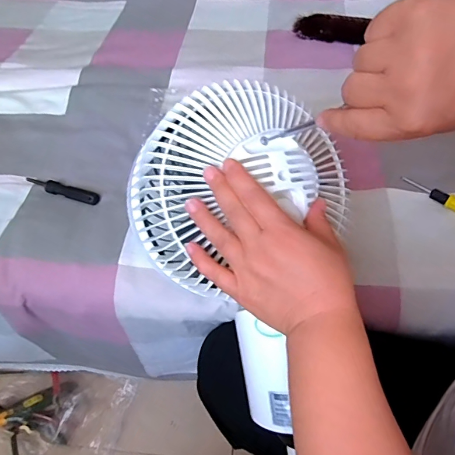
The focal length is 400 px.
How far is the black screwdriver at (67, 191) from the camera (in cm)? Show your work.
Edges: (26, 180), (99, 200)
True span across the view ~ 10.7 cm
Span in the image = sqrt((99 - 26)**2 + (200 - 180)**2) = 76 px
Distance = focal length * true span / span in the image = 400 * 10.7 / 76 = 56.3 cm
